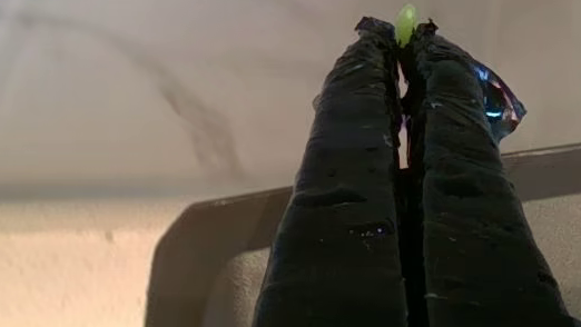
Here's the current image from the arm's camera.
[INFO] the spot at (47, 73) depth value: 50.6 cm.
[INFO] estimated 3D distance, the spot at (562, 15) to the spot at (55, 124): 37.3 cm.
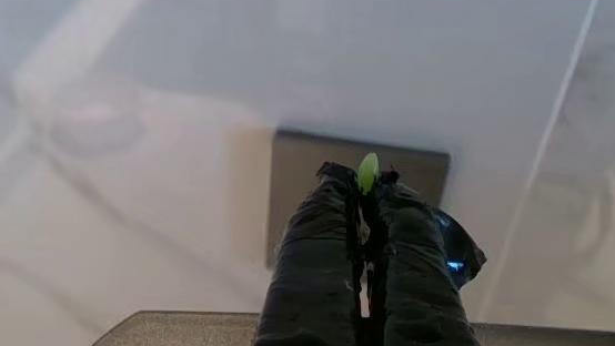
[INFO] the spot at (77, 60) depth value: 33.9 cm.
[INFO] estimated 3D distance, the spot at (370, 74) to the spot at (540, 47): 7.3 cm.
